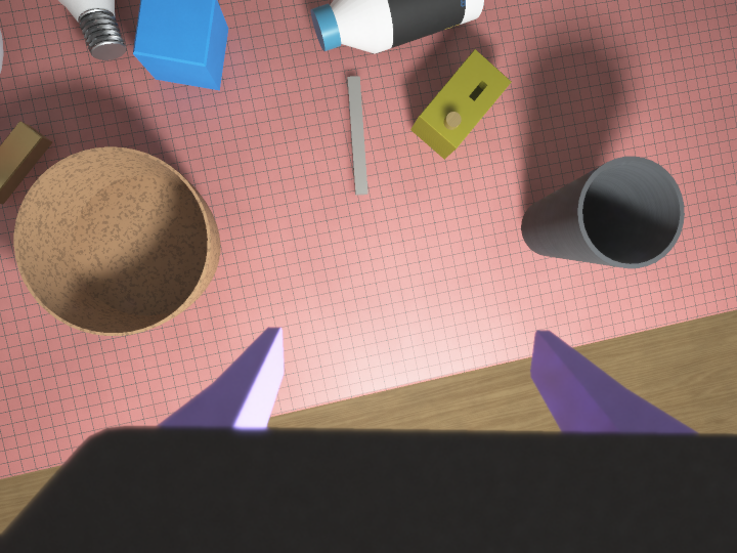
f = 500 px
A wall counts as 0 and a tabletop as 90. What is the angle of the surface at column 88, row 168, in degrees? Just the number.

5

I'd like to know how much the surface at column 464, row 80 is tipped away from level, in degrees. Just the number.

0

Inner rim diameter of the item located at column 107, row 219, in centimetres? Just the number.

12

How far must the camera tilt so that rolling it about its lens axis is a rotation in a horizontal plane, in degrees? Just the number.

5

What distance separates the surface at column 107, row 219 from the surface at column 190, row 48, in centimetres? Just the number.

14

